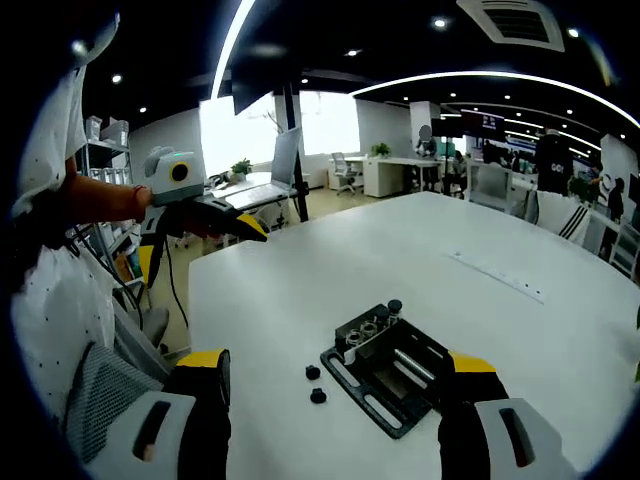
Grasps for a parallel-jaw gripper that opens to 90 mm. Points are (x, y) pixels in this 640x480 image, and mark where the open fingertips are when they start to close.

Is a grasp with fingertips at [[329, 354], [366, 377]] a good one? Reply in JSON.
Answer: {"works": false, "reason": "misses"}

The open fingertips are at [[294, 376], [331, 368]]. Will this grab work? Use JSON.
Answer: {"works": true}

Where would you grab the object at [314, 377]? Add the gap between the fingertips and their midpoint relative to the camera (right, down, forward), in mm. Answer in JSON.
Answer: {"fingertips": [[298, 377], [328, 369]], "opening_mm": 41, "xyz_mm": [-21, 151, 238]}

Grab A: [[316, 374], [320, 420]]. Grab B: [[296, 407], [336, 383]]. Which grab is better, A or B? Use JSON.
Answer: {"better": "B", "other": "blocked"}

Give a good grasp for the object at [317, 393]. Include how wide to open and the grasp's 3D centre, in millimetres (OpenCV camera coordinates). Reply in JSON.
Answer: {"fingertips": [[292, 401], [345, 390]], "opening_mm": 64, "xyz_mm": [-14, 166, 209]}

